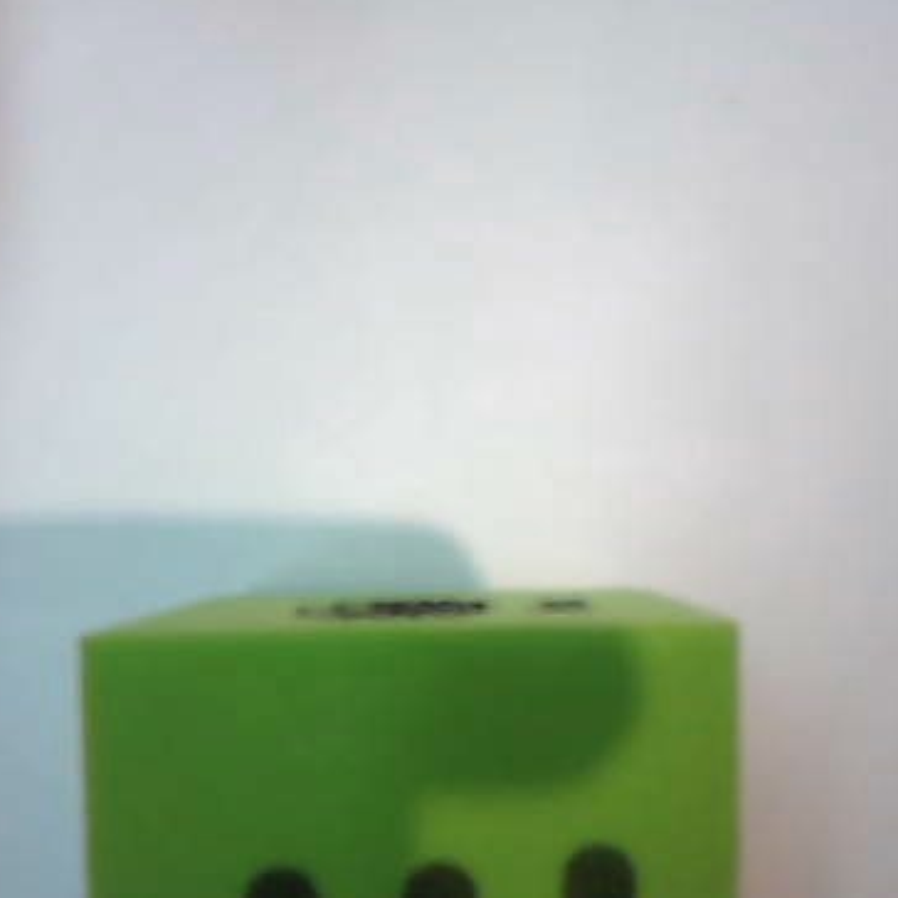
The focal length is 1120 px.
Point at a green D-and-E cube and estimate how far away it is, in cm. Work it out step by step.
Pixel: (410, 840)
Endpoints: (90, 859), (733, 859)
Size in pixels = 733 - 90 = 643 px
Real size ~ 4.9 cm
Depth = focal length * real size / size in pixels = 1120 * 4.9 / 643 = 8.5 cm
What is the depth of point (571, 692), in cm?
8.7
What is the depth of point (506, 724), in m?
0.087
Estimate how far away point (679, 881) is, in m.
0.088
